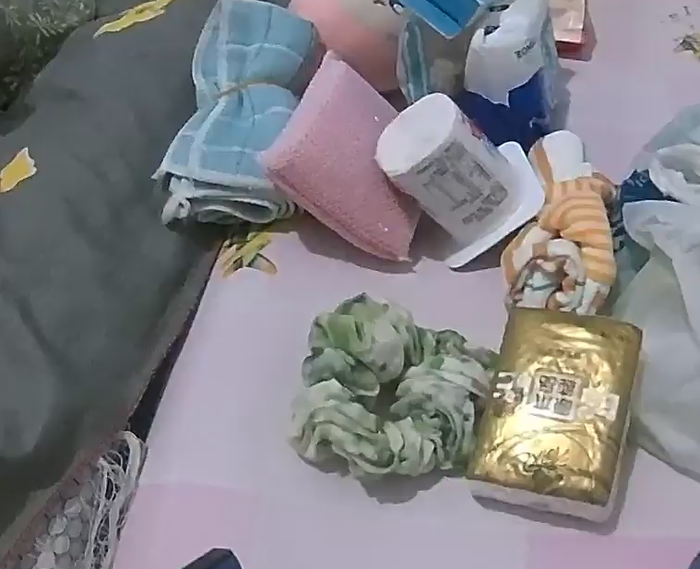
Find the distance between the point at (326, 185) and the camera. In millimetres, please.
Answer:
312 mm
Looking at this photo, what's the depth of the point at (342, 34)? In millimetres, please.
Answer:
410 mm
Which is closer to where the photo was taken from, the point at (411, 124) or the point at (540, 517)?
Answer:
the point at (540, 517)
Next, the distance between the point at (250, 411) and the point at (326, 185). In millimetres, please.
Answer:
106 mm
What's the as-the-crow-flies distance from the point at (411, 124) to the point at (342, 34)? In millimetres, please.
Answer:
128 mm
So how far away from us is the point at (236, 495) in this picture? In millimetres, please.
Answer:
256 mm
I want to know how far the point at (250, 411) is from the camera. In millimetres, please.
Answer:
282 mm
